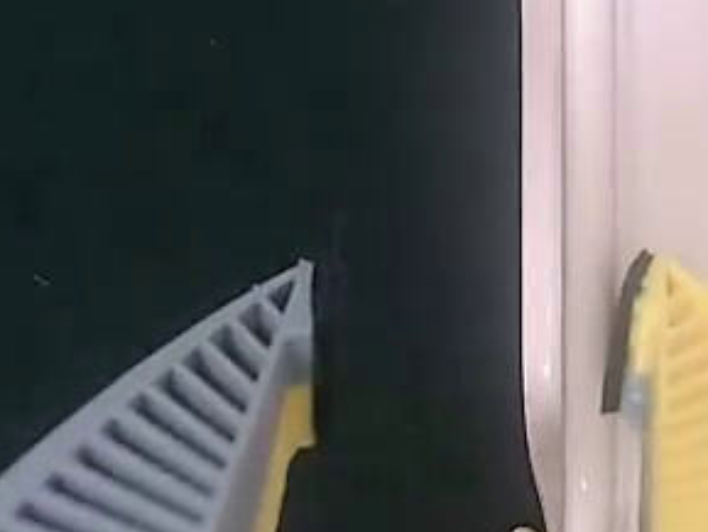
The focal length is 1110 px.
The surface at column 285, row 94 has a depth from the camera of 0.187 m.
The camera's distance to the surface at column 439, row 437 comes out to 0.195 m.
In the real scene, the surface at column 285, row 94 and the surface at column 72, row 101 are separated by 0.036 m, point to point.
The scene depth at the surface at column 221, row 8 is 0.185 m.
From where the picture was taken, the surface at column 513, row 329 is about 0.191 m away.
